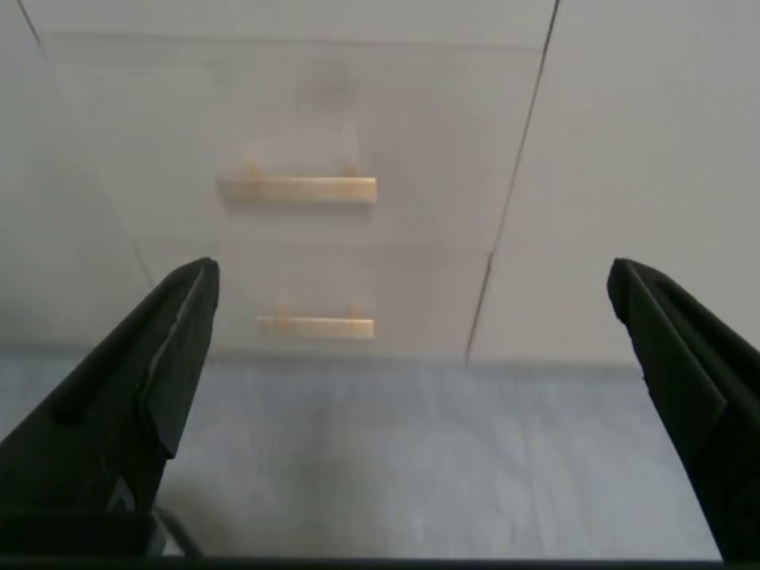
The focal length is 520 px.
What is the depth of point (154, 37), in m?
0.403
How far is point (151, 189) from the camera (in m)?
0.526
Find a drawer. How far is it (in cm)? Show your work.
Position in the image: (208, 116)
Opposite edges: (84, 136), (516, 151)
Apparent span = sqrt((516 - 84)^2 + (151 - 136)^2) = 432 px
Real span ≈ 39.9 cm
Depth = focal length * real span / apparent span = 520 * 39.9 / 432 = 48.0 cm
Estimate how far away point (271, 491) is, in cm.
67.0
